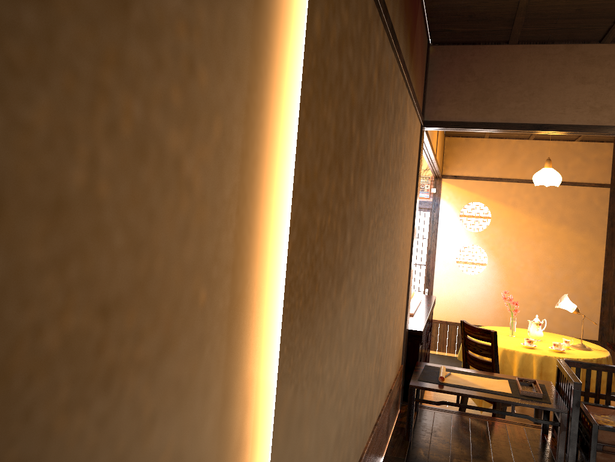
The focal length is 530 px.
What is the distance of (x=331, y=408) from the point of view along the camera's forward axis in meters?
1.58

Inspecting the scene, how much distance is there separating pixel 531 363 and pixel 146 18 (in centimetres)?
487

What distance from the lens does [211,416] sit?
91cm

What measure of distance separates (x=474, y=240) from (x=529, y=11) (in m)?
4.65

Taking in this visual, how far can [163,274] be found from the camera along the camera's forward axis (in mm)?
716

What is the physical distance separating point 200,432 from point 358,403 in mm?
1302

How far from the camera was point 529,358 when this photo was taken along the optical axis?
15.5 ft

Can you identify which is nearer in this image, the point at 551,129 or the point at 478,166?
the point at 551,129

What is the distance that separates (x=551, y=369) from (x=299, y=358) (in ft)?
13.8

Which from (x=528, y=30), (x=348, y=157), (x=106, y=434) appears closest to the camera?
(x=106, y=434)

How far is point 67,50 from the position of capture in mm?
508

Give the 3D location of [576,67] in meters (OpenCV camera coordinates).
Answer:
(1.80, -0.99, 3.56)

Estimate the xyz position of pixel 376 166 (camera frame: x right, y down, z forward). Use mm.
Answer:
(265, -186, 2035)

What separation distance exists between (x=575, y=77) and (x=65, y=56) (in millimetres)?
3746

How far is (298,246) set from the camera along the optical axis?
3.68 ft

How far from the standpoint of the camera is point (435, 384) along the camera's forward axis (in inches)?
128

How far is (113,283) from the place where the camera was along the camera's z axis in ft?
1.99

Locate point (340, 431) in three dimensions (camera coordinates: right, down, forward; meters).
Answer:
(0.11, 0.71, 1.75)

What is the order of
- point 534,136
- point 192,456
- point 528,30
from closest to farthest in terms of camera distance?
point 192,456, point 528,30, point 534,136

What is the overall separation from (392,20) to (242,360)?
5.22 ft

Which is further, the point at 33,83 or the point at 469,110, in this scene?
the point at 469,110

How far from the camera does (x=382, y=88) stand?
6.61ft

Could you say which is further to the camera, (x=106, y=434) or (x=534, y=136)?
(x=534, y=136)
